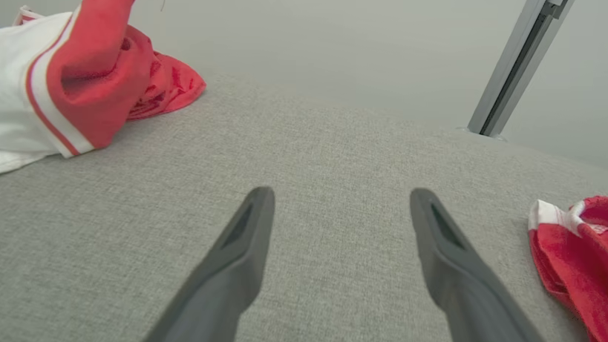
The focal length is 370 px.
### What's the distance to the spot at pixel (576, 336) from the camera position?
177 millimetres

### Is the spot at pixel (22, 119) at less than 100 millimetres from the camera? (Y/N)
N

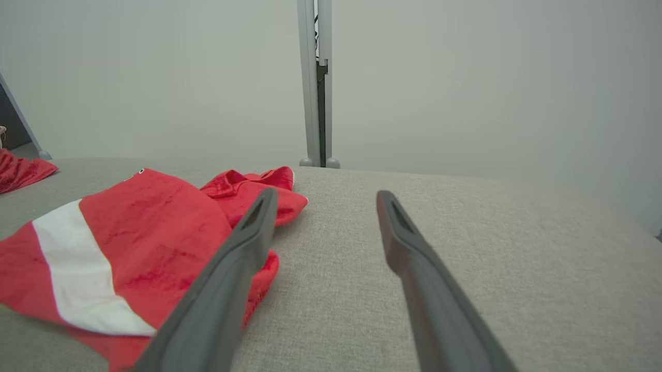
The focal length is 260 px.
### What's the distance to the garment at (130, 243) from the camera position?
194 millimetres

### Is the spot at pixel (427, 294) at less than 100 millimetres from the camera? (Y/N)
Y

